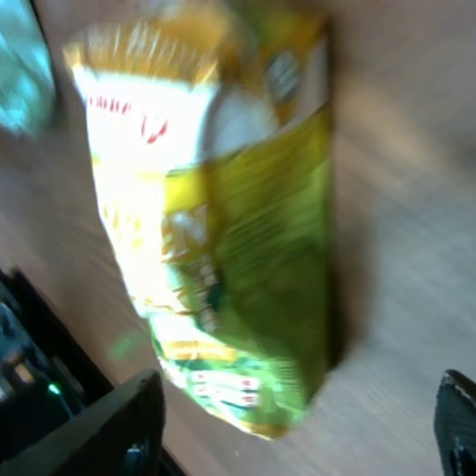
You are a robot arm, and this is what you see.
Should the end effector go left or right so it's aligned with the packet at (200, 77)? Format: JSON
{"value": "left"}
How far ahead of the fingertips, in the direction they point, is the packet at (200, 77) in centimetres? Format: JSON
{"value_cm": 2.0}
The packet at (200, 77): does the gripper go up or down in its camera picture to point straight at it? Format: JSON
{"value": "up"}
